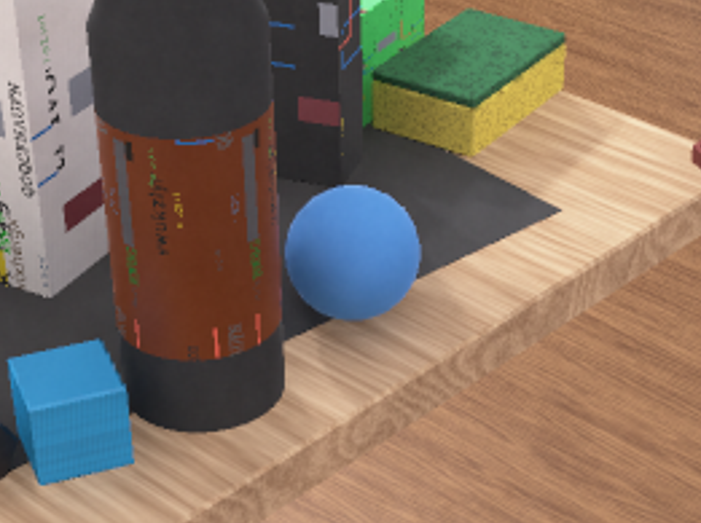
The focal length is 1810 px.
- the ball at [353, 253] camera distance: 86.4 centimetres
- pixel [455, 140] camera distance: 105.1 centimetres
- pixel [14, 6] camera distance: 84.5 centimetres
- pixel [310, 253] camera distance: 87.1 centimetres
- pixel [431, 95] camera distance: 104.7 centimetres
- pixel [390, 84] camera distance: 106.1 centimetres
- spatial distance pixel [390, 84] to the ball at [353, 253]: 22.2 centimetres
